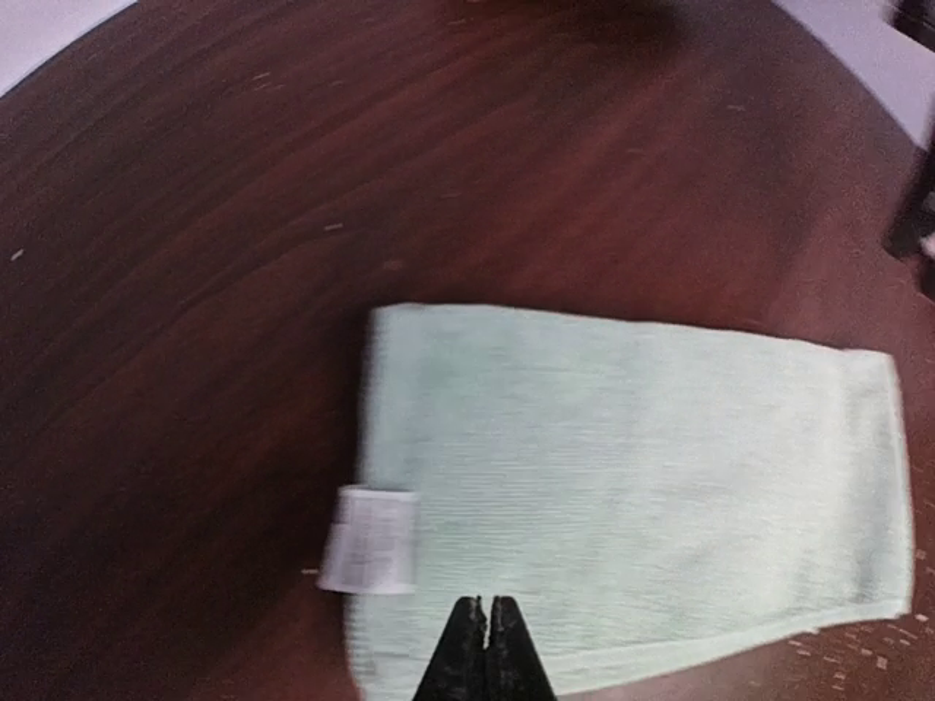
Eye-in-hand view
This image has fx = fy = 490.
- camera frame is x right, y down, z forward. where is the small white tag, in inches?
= (-1.4, 2.2, 5.8)
